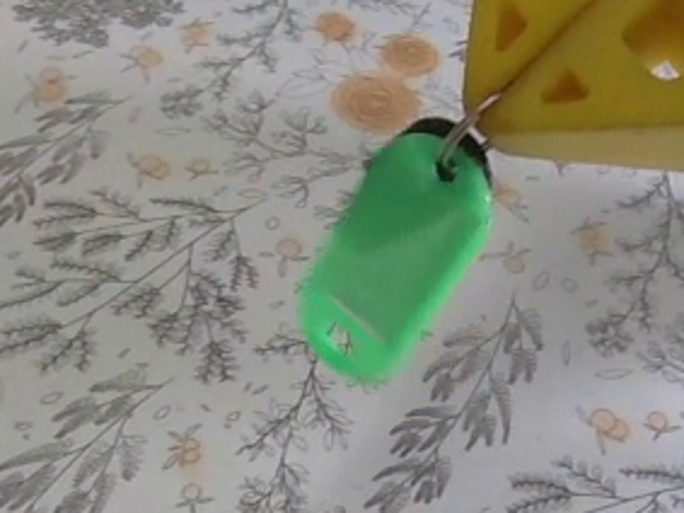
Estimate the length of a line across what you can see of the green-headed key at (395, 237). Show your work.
True size ≈ 2.1 cm
Opposite edges: (345, 209), (463, 275)
Size in pixels = √((463 - 345)² + (275 - 209)²) = 135 px
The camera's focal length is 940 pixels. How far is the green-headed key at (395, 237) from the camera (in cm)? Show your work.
Depth = focal length · true size / size in pixels = 940 · 2.1 / 135 = 14.6 cm
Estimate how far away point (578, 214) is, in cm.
39.6
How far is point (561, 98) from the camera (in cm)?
12.6
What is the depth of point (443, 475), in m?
0.31
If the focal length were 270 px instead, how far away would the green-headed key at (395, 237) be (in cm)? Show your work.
Depth = focal length · true size / size in pixels = 270 · 2.1 / 135 = 4.2 cm
